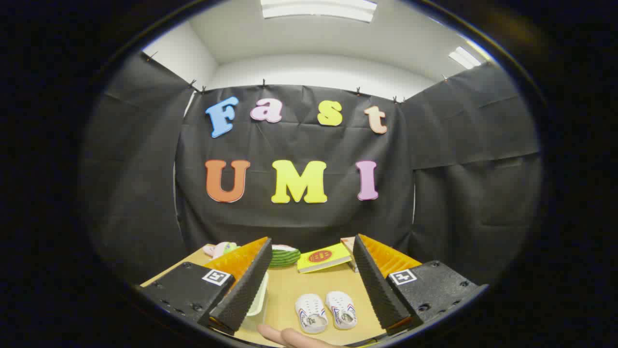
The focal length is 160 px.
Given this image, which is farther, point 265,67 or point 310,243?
point 265,67

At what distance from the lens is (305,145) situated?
3.290 ft

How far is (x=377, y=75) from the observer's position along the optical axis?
3.990 ft

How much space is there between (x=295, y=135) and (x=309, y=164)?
0.242 meters

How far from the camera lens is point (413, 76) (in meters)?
1.272

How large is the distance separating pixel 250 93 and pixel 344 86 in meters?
0.804

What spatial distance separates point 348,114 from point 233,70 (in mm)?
1338

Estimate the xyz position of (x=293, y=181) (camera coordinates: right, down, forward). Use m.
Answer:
(-0.125, 0.038, 0.967)

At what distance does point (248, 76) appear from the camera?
1087mm

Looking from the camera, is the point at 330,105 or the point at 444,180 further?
the point at 330,105

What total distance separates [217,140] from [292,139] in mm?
543

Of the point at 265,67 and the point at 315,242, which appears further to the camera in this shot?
the point at 265,67

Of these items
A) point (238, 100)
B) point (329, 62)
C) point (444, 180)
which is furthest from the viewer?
point (329, 62)

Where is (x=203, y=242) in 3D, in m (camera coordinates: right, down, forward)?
(-0.787, 0.552, 0.798)

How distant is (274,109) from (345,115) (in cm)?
52.7

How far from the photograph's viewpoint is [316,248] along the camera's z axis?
0.914m

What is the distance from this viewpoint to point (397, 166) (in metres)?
1.062

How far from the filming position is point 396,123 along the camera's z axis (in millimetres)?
1115

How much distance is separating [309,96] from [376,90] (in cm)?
68.0

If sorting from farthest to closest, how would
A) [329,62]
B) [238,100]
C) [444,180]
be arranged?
[329,62] → [238,100] → [444,180]

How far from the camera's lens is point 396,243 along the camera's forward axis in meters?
0.979

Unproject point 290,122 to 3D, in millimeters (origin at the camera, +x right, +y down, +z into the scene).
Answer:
(-156, -427, 1017)

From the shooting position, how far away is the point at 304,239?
2.986ft
